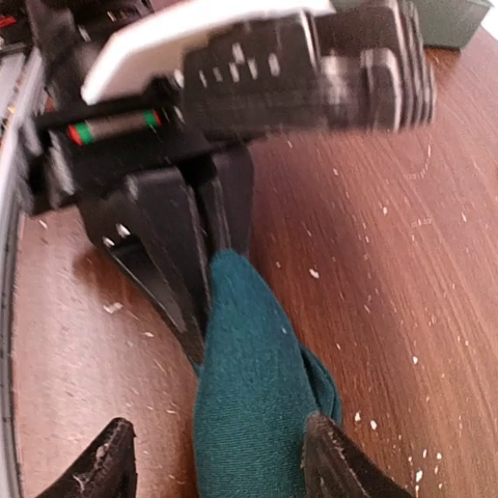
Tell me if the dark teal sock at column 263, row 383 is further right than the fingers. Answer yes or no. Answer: yes
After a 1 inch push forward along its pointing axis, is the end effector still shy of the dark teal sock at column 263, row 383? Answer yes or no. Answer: no
